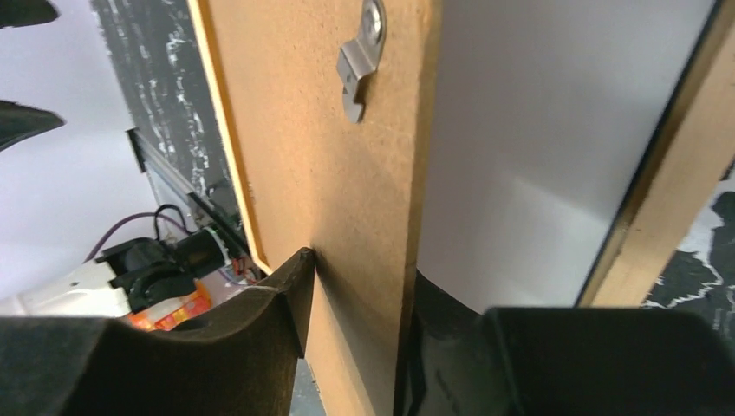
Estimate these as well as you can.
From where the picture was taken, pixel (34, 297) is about forty centimetres away.
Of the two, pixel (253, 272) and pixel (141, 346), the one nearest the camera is pixel (141, 346).
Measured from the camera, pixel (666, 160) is thirteen centimetres away.
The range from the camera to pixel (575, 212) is sixteen centimetres.
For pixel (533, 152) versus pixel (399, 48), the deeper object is pixel (533, 152).
